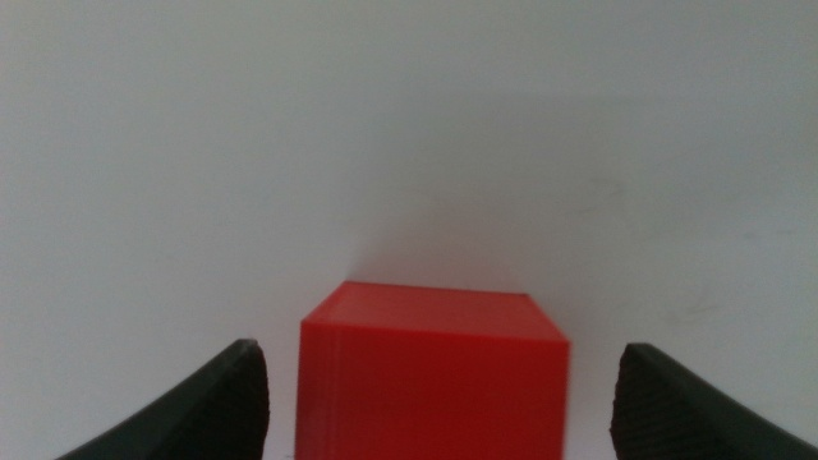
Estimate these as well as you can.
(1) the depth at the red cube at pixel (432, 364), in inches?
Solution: 4.1in
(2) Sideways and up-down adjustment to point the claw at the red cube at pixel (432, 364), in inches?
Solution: 0.1in to the left, 0.5in up
